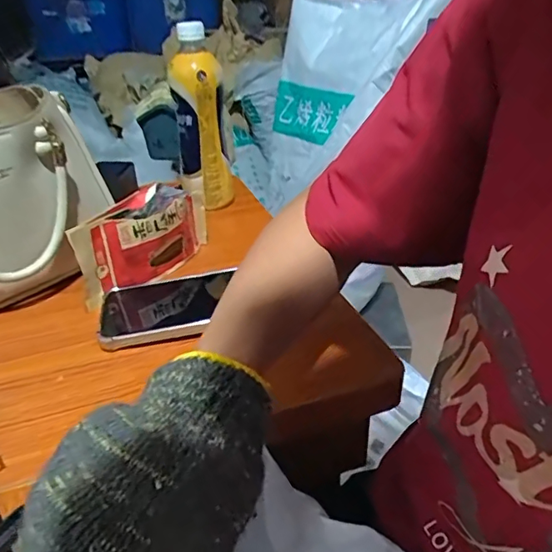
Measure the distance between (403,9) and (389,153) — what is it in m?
0.81

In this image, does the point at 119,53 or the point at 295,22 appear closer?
the point at 295,22

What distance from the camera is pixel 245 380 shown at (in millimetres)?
223

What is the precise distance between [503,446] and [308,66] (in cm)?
101.0

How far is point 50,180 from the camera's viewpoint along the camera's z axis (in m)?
0.46

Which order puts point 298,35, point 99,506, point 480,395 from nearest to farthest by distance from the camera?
point 99,506 < point 480,395 < point 298,35

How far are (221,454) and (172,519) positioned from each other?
0.03 metres

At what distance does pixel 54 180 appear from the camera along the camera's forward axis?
46.3 cm

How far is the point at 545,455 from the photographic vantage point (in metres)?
0.21

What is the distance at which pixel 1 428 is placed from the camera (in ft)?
1.16

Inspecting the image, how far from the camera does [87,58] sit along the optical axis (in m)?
2.01

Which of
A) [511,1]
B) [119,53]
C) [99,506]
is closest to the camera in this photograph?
[99,506]

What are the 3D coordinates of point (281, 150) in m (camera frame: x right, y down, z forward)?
(0.013, -0.297, 1.225)

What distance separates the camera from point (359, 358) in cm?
39.4

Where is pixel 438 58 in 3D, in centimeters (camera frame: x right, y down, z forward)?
(7.8, -10.5, 25.0)

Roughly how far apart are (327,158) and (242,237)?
505mm

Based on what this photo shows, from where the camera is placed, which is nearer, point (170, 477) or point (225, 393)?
point (170, 477)

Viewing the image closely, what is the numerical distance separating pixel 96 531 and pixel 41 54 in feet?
6.99

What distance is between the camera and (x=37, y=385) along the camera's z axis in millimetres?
390

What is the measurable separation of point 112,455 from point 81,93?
5.925 feet

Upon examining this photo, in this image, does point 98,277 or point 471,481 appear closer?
point 471,481

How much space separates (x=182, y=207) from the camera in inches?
20.48

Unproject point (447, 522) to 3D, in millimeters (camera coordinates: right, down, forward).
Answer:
(99, 142, 298)
